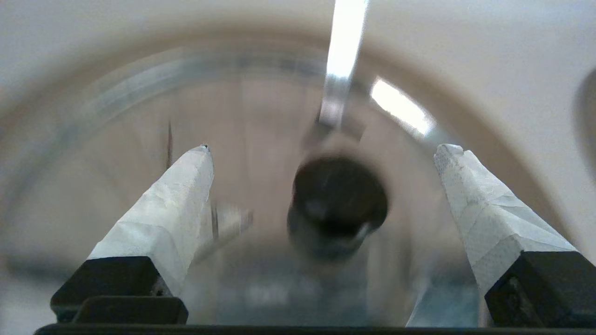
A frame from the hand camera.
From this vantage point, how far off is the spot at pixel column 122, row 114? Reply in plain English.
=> Maybe 7.2in.
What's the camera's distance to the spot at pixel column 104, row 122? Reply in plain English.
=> Close to 7.0in.
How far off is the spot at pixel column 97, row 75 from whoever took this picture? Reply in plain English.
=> Maybe 7.2in.
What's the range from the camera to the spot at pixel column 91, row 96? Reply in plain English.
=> Close to 7.0in.
